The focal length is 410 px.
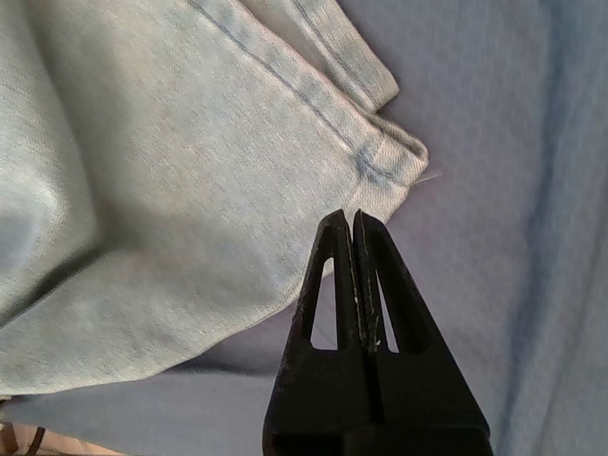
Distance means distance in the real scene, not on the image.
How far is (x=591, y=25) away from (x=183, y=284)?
0.21 m

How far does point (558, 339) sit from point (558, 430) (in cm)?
5.2

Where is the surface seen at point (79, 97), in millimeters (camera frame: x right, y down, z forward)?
(-112, -65, 205)

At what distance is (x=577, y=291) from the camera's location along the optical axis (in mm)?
172

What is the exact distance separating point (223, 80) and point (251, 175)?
4.3 centimetres

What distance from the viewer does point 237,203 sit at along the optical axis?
199 mm

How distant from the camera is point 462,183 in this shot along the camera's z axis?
0.585 feet

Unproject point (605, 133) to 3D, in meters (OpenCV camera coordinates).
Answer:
(0.116, -0.036, 0.153)

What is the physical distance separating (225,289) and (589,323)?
0.17 metres

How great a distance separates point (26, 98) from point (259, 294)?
144 millimetres

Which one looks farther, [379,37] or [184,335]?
[184,335]

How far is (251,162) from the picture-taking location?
190 mm

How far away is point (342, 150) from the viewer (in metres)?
0.17

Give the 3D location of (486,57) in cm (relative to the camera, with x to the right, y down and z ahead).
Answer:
(7.3, -6.8, 16.0)

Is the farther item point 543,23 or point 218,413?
point 218,413

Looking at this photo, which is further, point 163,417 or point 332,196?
point 163,417

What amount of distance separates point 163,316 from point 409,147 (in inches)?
5.85

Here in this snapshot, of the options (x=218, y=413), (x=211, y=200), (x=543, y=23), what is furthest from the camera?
(x=218, y=413)

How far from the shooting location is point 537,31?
15.3cm

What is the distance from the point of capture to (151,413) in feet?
0.92

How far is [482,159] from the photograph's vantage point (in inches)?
6.82

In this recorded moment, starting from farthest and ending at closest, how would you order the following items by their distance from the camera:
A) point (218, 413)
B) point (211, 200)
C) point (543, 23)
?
point (218, 413)
point (211, 200)
point (543, 23)

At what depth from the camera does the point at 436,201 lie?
184 millimetres
